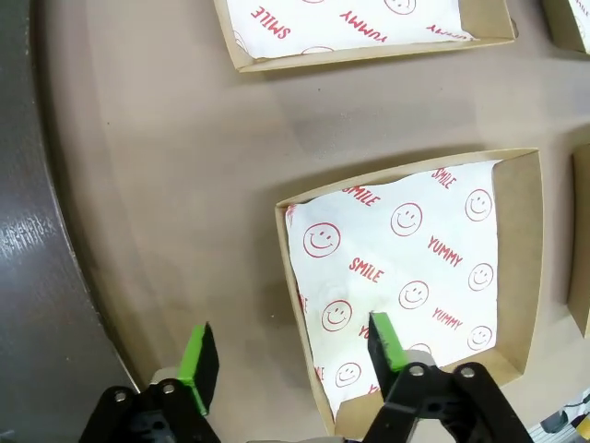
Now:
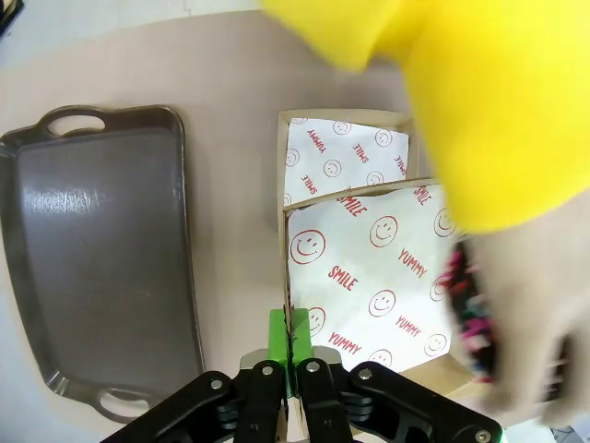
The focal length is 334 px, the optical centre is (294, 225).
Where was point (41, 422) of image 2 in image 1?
out of view
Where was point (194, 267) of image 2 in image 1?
[72, 177]
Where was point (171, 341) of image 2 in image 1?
[80, 347]
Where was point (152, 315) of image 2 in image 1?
[35, 302]
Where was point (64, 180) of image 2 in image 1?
out of view
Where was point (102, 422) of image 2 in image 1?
out of view
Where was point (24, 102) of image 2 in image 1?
out of view
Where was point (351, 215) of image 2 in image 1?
moved
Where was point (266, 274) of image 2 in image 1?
[218, 146]
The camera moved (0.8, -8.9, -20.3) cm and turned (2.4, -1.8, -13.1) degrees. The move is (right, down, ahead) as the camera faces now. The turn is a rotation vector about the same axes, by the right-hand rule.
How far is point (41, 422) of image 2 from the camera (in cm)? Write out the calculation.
Same point in image 1: out of view, so can't triangulate
Depth by eye ≈ 42.8 cm
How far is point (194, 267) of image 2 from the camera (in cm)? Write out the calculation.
Same point in image 1: (72, 177)
Lens distortion: too large to triangulate
Depth by eye ≈ 35.3 cm
